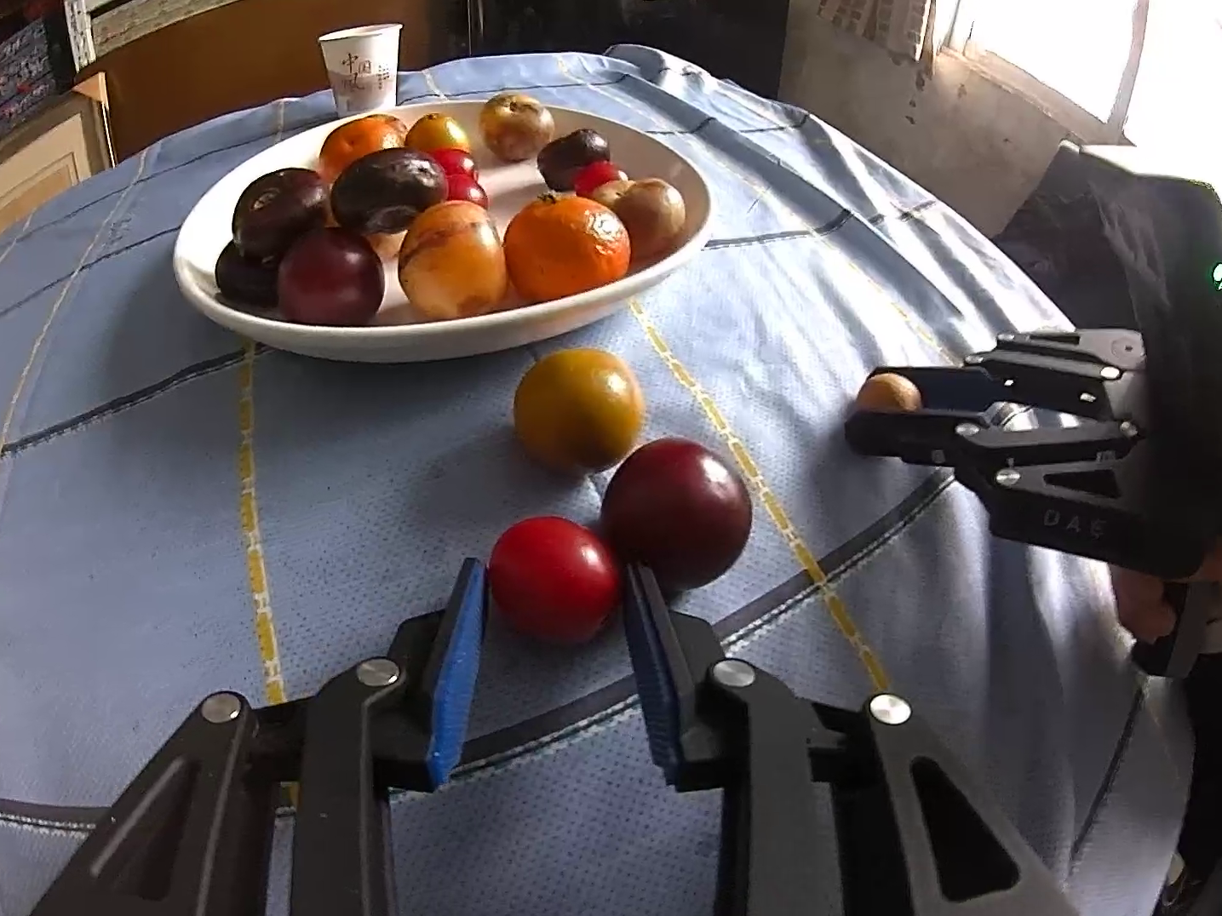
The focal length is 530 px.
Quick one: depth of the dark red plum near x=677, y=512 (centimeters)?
12.2 cm

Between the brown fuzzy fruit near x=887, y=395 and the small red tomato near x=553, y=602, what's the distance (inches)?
5.7 in

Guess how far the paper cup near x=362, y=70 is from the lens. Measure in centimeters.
33.2 cm

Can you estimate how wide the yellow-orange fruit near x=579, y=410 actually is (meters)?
0.037 m

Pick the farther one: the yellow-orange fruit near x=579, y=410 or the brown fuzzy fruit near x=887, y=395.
The brown fuzzy fruit

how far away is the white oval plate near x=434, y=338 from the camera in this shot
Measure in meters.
0.145 m

